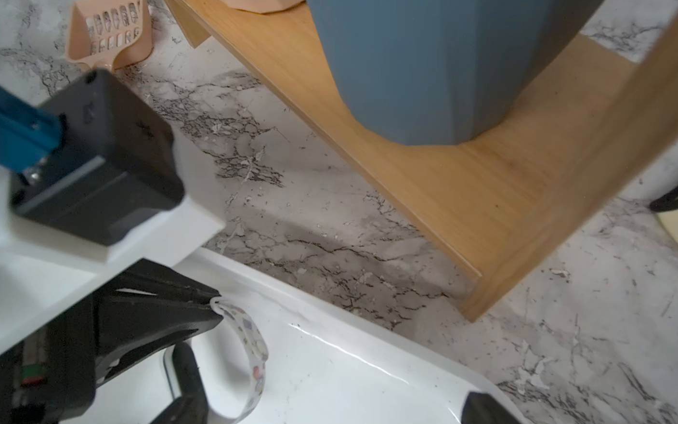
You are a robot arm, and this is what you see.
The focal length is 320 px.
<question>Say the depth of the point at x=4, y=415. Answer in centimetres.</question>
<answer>8.7cm</answer>
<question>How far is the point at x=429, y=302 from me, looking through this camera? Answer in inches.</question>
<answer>8.9in</answer>
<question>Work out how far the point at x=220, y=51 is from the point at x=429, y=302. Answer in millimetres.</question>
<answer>306mm</answer>
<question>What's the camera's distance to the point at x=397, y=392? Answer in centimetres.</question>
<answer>20.0cm</answer>
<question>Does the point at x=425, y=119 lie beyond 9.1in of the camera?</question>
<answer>no</answer>
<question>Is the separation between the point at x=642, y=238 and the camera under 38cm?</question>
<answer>yes</answer>
